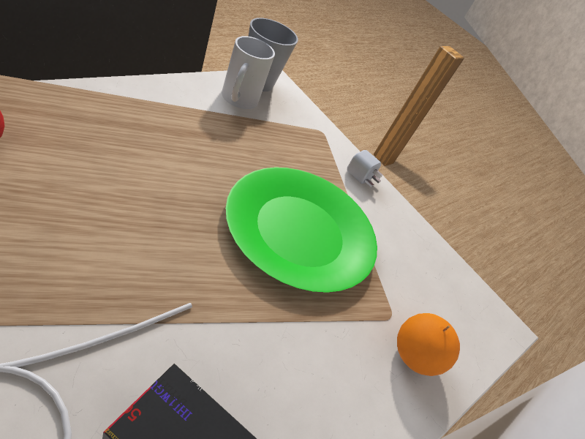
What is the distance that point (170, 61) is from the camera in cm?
109.0

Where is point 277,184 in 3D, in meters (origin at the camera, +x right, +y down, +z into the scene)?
(-0.022, -0.053, 0.650)

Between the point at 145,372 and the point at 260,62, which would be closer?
the point at 145,372

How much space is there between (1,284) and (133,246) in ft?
0.433

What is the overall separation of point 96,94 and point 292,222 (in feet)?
1.157

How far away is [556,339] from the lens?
193.6 cm

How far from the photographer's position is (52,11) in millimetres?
848

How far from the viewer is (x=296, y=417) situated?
442mm

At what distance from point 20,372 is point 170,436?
158mm

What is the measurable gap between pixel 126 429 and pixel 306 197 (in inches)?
16.35

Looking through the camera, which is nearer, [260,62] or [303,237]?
[303,237]

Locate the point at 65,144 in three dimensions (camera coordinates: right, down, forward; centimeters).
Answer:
(-29.7, -9.8, 57.3)

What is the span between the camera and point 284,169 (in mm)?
667

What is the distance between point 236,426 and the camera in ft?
1.122

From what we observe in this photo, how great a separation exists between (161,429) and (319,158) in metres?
0.519

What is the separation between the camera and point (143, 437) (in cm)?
31.5

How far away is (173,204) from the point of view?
56.9 cm

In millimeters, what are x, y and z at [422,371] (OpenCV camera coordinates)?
(147, 172, 498)

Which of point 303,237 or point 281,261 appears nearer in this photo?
point 281,261

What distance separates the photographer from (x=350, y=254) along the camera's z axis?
607 mm

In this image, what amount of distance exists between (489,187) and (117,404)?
8.625ft

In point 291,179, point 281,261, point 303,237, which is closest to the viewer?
point 281,261

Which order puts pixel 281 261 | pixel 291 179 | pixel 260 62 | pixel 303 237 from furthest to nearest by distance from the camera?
pixel 260 62 > pixel 291 179 > pixel 303 237 > pixel 281 261
